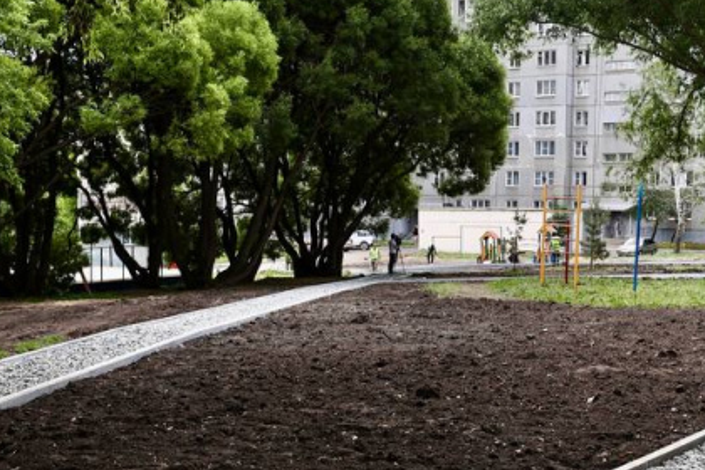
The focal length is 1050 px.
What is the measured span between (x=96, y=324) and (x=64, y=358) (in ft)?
11.7

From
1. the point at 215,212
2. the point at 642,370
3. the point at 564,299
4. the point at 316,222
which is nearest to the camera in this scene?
the point at 642,370

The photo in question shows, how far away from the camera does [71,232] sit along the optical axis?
89.9 feet

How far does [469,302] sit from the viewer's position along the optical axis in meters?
18.4

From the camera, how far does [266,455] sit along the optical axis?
7246 mm

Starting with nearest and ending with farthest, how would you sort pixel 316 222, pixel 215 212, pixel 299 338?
pixel 299 338 → pixel 215 212 → pixel 316 222

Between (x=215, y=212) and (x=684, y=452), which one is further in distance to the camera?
(x=215, y=212)

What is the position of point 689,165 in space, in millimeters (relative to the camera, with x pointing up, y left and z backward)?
(4597, -23151, -74712)

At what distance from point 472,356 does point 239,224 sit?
23.3 m

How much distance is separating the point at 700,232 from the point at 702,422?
75.6 meters

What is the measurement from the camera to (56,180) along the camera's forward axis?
24.0 m

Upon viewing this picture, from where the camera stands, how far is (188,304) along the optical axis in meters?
18.1

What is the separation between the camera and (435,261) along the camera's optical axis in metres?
51.9

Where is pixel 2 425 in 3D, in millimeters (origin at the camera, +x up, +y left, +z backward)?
(-1498, 2759, -8071)

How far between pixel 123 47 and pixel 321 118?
23.8 ft

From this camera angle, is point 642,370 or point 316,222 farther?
point 316,222

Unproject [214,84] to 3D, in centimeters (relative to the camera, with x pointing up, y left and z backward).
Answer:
(296, 279, -2150)

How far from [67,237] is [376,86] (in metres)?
8.81

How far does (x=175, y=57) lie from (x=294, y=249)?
44.9 ft

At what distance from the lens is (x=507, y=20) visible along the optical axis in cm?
2765

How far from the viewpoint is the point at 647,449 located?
7487 mm

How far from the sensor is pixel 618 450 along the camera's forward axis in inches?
293

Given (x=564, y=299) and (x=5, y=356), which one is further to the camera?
(x=564, y=299)
